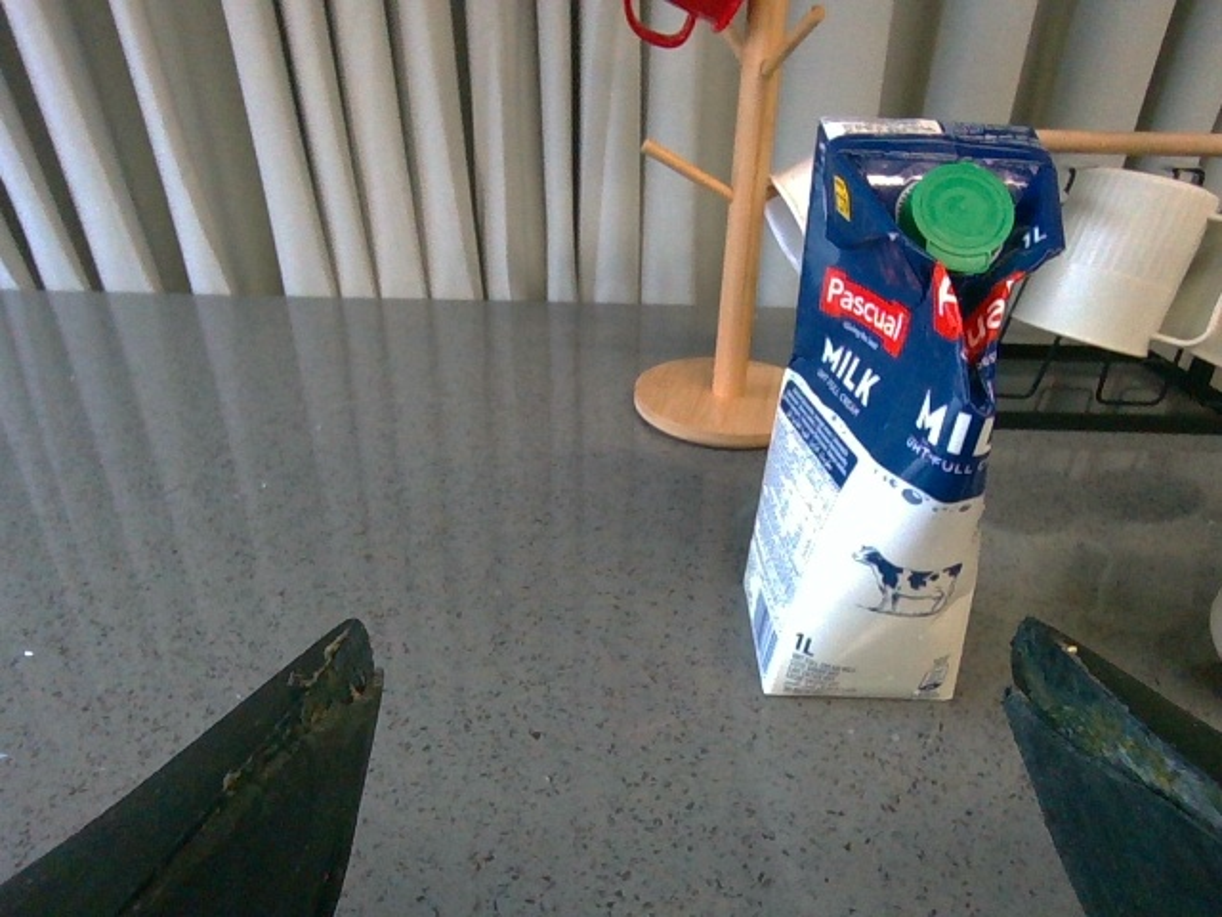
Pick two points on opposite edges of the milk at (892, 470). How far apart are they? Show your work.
Real size ≈ 20.1 cm
Endpoints: (856, 695), (950, 124)
Size in pixels = √((950 − 856)² + (695 − 124)²) = 579 px
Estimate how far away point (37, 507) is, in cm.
39.7
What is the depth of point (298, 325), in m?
0.657
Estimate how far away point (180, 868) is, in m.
0.061
